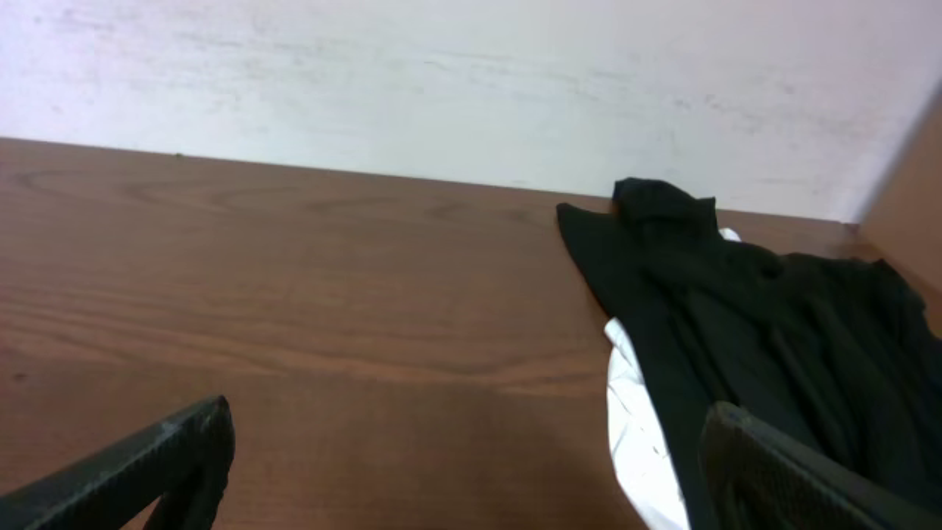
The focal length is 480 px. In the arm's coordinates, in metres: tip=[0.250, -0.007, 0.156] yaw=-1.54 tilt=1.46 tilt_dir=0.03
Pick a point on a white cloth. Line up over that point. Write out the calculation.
White cloth: pixel (645, 476)
Going straight down, the gripper lands: below the picture
Gap right in the picture ≈ 0.114 m
Gap up in the picture ≈ 0.113 m
Picture right, in the arm's axes = (cos(yaw), sin(yaw)) = (cos(-1.54), sin(-1.54)) = (0.031, -1.000)
Picture up, in the arm's axes = (-sin(yaw), cos(yaw)) = (1.000, 0.031)
Move = gap right · picture right + gap up · picture up = 0.114 · (0.031, -1.000) + 0.113 · (1.000, 0.031) = (0.117, -0.110) m
Target = tip + move = (0.250, -0.007) + (0.117, -0.110) = (0.367, -0.117) m
Distance to move = √(0.117² + (-0.110)²) = 0.161 m
Already lined up (within 0.02 m)? 0.161 ≥ 0.02, so no
